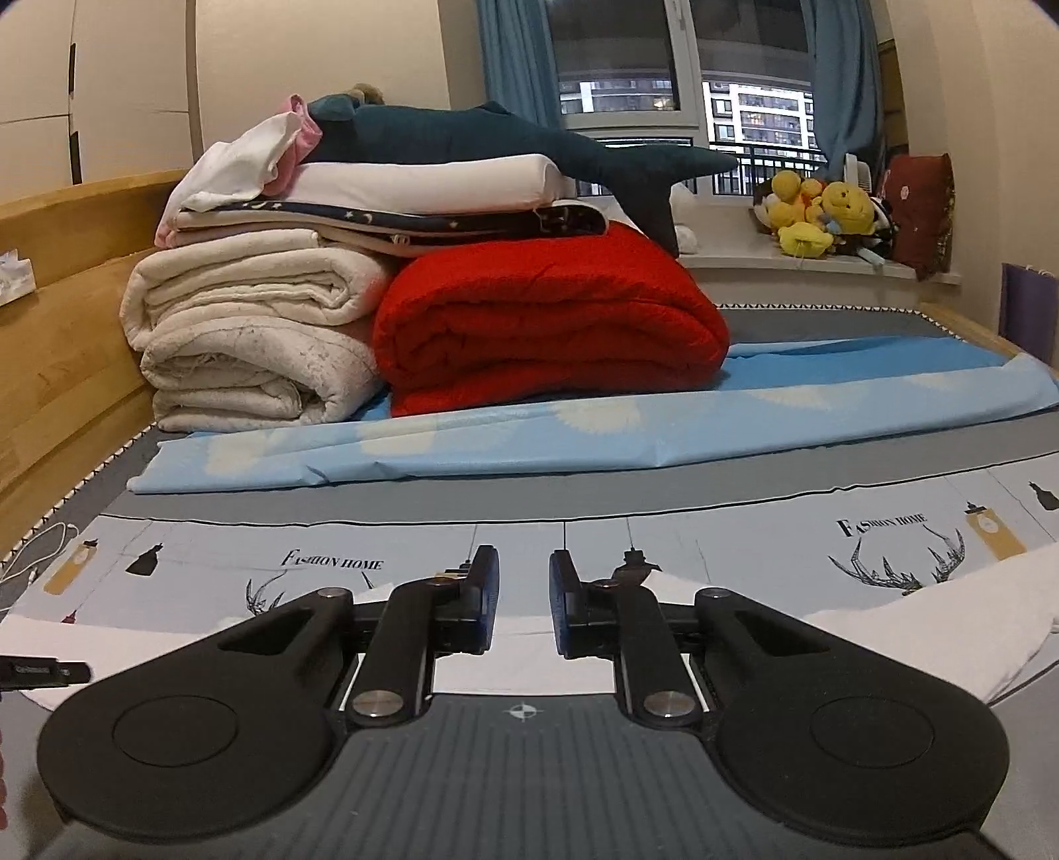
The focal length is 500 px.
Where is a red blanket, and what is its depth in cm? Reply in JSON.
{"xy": [483, 323], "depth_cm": 71.9}
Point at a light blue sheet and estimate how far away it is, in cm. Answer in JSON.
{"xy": [641, 431], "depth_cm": 65.4}
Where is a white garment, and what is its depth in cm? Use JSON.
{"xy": [233, 171], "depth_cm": 70.7}
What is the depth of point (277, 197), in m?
0.761
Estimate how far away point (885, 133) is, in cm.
128.5
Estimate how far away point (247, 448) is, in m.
0.736
